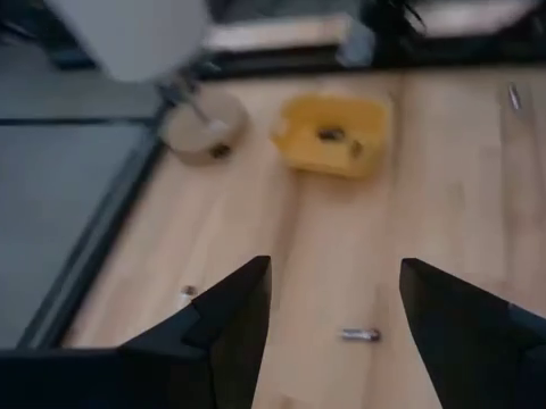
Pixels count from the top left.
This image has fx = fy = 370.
Prompt: What's the image-vertical offset of the small battery at x=361, y=334 from the gripper's line in the wrist camera in inches? Round it.
Response: down by 8

Prompt: Which side of the fingers is the small battery at x=361, y=334 on, and how far over in inches? Round it.
Response: right by 2

Prompt: How far does the hand have to reach forward to get level with the small battery at x=361, y=334 in inches? Round it. Digits only.
Response: 9

